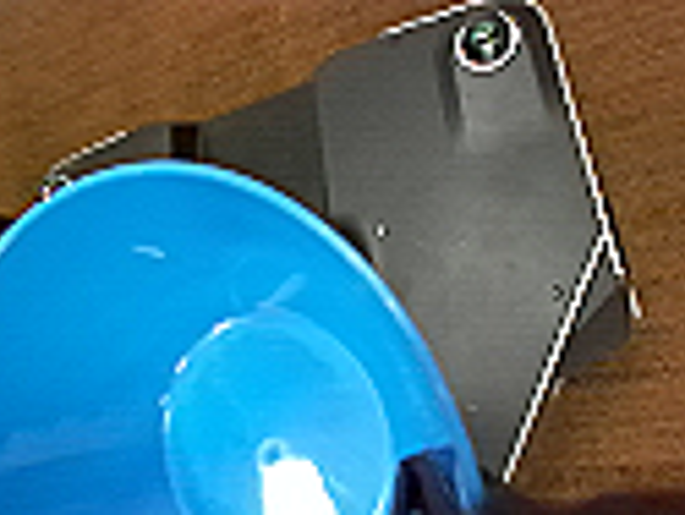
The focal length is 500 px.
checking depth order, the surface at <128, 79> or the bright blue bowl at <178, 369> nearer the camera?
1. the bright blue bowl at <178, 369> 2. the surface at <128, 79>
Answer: 1.
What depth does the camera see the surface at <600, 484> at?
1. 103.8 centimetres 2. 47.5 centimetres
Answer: 2.
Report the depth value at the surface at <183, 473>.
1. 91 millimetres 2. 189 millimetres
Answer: 2.
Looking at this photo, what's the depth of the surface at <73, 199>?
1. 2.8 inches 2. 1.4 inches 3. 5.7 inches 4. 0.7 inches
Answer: 3.
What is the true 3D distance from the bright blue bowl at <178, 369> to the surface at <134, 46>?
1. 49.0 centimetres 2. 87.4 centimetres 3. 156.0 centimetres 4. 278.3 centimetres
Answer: 2.
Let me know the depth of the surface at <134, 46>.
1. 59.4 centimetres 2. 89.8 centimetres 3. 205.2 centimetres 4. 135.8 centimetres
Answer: 2.
